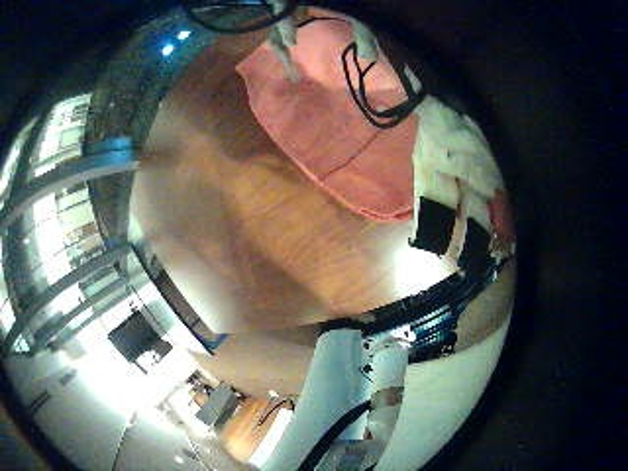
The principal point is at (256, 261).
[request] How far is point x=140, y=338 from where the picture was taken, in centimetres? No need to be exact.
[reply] 342 cm.
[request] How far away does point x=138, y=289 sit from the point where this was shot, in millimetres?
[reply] 1001 mm.
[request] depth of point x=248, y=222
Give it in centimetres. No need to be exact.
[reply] 24 cm.
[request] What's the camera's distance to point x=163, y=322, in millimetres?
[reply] 1017 mm.
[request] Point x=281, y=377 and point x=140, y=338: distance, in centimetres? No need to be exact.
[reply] 419 cm.
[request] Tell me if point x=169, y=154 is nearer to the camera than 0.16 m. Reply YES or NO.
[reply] NO.
